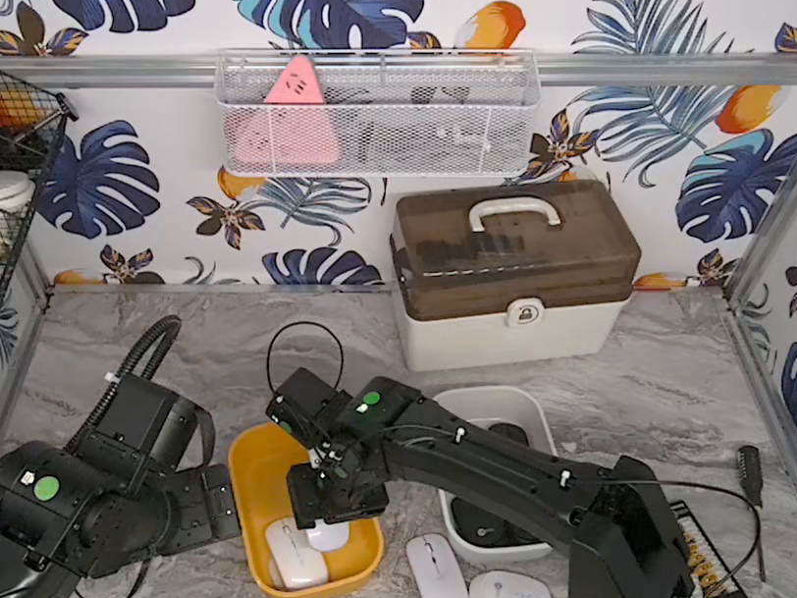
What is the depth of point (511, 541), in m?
0.92
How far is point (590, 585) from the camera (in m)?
0.53
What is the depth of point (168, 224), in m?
1.17
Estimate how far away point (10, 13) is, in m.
0.90
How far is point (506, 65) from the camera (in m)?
0.93
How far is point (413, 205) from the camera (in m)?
1.03
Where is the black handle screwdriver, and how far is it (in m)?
(751, 456), 1.004 m
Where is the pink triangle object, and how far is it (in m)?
(293, 130), 0.887 m
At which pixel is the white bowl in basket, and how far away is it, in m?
(11, 191), 0.837 m
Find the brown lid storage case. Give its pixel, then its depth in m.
(541, 268), 0.968 m
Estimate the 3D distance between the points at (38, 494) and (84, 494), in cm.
2.9
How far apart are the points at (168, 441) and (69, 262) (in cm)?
80.4
